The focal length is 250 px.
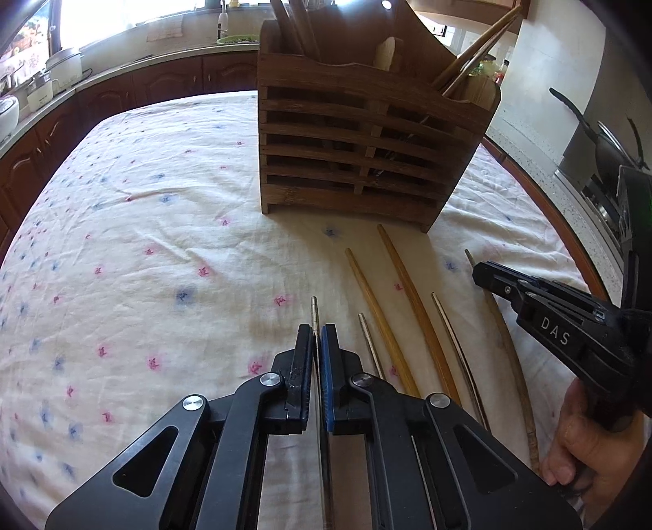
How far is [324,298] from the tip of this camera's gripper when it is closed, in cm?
2.5

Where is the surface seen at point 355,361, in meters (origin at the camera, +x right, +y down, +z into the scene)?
(0.016, 0.035, 0.090)

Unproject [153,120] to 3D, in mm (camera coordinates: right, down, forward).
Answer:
(-249, -229, 281)

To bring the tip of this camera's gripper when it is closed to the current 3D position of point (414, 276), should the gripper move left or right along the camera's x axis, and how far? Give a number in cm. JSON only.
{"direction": "right", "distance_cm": 7.1}

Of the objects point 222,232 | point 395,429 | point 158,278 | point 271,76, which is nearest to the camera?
point 395,429

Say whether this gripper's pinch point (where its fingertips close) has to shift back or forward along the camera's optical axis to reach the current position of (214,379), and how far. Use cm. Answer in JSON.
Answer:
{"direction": "back", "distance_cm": 2.0}

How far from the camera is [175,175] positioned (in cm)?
20.0

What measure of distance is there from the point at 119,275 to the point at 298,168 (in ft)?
0.463

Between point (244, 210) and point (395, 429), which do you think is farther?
point (244, 210)

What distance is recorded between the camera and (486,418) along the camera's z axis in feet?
0.357

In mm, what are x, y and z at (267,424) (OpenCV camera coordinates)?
(-13, 45, 62)

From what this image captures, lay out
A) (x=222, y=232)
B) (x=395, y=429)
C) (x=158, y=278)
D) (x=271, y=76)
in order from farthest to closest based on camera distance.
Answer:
1. (x=222, y=232)
2. (x=158, y=278)
3. (x=271, y=76)
4. (x=395, y=429)

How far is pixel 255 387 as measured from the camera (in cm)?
7.1

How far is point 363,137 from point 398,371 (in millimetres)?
136

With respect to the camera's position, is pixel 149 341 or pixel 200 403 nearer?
pixel 200 403

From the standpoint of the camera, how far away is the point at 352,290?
153 mm

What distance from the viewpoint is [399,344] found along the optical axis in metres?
0.135

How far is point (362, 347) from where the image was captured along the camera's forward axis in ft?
0.433

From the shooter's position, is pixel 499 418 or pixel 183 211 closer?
pixel 499 418

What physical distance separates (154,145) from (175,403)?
0.925 feet

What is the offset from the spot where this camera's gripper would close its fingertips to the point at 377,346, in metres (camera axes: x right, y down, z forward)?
(0.036, 0.009, 0.003)

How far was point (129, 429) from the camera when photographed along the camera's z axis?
0.083 m

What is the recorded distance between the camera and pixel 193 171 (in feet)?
0.675

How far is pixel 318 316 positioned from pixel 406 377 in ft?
0.201

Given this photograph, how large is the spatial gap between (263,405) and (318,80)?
5.75 inches

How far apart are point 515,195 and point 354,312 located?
356 millimetres

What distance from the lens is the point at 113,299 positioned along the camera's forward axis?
12.2 cm
